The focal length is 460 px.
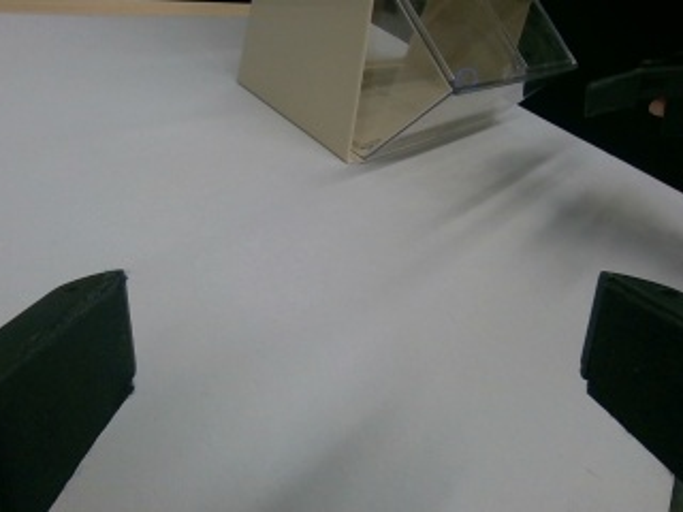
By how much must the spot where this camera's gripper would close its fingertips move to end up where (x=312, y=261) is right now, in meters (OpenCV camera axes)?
(-0.019, -0.005, 0.136)

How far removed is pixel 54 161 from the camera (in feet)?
0.796

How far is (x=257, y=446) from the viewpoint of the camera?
166 millimetres

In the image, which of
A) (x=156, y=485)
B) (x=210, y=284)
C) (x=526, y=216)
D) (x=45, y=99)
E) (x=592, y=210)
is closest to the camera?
(x=156, y=485)

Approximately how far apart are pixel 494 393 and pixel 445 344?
3.2cm

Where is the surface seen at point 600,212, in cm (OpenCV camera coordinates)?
(22.7, -3.9, 41.9)

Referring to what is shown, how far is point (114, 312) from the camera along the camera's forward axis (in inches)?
3.22

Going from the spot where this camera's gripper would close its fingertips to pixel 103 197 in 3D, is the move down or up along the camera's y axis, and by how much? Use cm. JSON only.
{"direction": "up", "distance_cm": 3.8}

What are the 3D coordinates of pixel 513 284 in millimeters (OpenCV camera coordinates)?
(106, 18, 294)

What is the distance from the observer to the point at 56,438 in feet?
0.221

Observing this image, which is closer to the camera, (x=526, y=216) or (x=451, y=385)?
(x=451, y=385)

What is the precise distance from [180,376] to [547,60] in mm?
444

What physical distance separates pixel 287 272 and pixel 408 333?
6.9 centimetres

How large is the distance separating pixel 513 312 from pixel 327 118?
0.595 feet

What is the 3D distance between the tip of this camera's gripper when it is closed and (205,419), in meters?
0.092

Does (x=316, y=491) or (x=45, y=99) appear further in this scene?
(x=45, y=99)

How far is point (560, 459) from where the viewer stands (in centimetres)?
20.6

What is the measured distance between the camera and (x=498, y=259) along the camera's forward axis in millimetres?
311

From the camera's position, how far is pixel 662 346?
7.0 centimetres

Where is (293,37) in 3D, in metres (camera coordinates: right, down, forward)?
(-0.035, -0.158, 0.333)

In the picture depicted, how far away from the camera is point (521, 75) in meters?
0.362

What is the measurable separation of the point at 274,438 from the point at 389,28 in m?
0.248

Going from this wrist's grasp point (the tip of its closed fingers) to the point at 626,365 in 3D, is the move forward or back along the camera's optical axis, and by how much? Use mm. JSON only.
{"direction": "back", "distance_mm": 38}

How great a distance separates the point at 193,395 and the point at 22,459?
116mm

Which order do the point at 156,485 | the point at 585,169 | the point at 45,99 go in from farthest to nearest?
1. the point at 585,169
2. the point at 45,99
3. the point at 156,485

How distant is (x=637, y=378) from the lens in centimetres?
7.5

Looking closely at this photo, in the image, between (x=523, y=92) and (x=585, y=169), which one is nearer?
(x=523, y=92)
